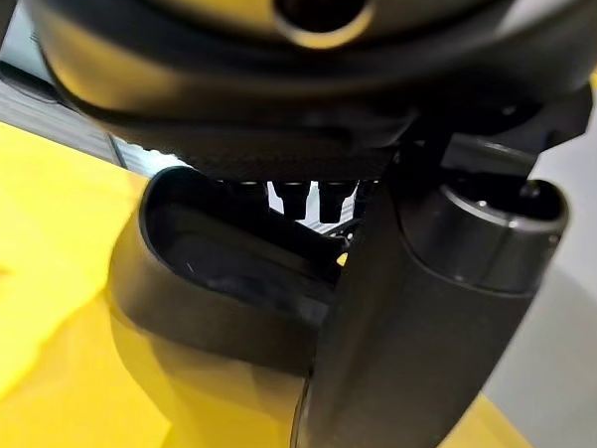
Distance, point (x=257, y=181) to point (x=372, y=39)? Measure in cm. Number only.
5.6
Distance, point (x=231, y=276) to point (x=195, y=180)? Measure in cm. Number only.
4.9
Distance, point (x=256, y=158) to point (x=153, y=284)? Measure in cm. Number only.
6.8
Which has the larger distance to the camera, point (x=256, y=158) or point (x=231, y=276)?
point (x=231, y=276)
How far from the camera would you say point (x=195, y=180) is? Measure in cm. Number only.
14.8
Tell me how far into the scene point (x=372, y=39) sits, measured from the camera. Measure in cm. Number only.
4.3
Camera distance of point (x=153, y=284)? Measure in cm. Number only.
11.0
